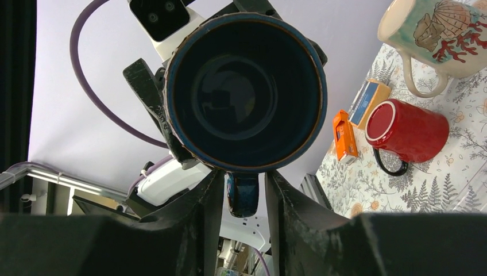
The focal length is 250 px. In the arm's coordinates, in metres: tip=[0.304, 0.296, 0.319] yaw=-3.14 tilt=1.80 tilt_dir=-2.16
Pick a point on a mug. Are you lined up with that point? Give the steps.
Mug: at (406, 129)
Spot straight below the gripper: (244, 171)
Gap right in the picture ~ 0.070 m
Gap up in the picture ~ 0.223 m
Picture right, in the arm's axes = (cos(yaw), sin(yaw)) = (cos(-3.14), sin(-3.14)) = (-1.000, -0.002)
Picture up, in the arm's axes = (-sin(yaw), cos(yaw)) = (0.002, -1.000)
Move = gap right * picture right + gap up * picture up = 0.070 * (-1.000, -0.002) + 0.223 * (0.002, -1.000) = (-0.070, -0.223) m
New position = tip + move = (0.304, 0.296) + (-0.070, -0.223) = (0.234, 0.073) m
Length of the move = sqrt((-0.070)**2 + (-0.223)**2) = 0.234 m
Lined up (within 0.02 m)? 0.234 >= 0.02, so no
